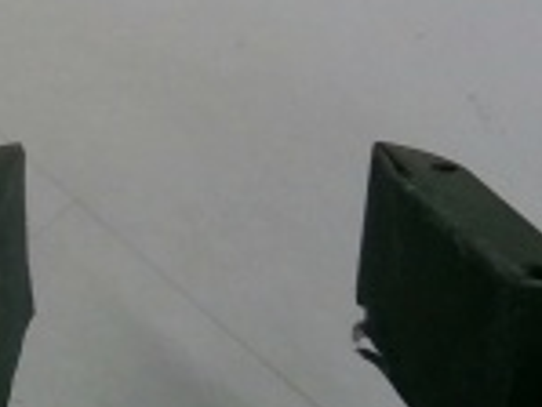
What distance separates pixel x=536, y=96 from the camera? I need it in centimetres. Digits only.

20

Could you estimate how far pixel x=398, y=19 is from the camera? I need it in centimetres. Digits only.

21

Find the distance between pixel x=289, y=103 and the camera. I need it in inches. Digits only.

7

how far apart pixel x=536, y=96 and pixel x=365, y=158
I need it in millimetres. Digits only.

49

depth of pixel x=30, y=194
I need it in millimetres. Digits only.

162

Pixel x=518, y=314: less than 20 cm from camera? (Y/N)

Y

